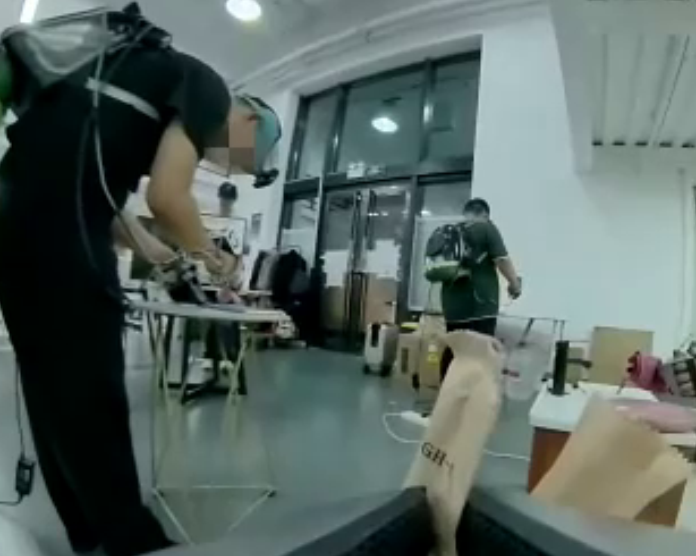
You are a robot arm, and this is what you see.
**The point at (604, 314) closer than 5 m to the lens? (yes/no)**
Yes.

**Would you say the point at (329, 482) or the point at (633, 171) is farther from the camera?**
When the point at (329, 482) and the point at (633, 171) are compared by camera distance, the farther is the point at (633, 171).

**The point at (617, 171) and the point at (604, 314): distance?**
The segment joining the point at (617, 171) and the point at (604, 314) has a length of 1.60 m.

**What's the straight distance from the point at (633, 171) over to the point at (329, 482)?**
The point at (329, 482) lies at a distance from the point at (633, 171) of about 4.00 m.

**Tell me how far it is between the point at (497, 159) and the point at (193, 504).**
The vector from the point at (497, 159) to the point at (193, 504) has a length of 4.00 m.

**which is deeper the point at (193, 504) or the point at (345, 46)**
Of the two, the point at (193, 504) and the point at (345, 46), the farther is the point at (345, 46).

